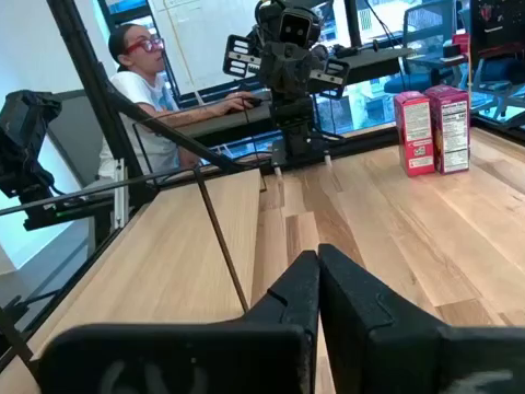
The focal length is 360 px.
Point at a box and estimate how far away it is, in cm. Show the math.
Position in the image: (411, 103)
Edge pixels: (410, 92), (419, 174)
Apparent span = sqrt((419 - 410)^2 + (174 - 92)^2) = 82 px
True span: about 13.2 cm
Distance from the camera = focal length * true span / apparent span = 360 * 13.2 / 82 = 58.0 cm
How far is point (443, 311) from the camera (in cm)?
31.2
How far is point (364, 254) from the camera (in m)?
0.419
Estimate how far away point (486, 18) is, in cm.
202.5
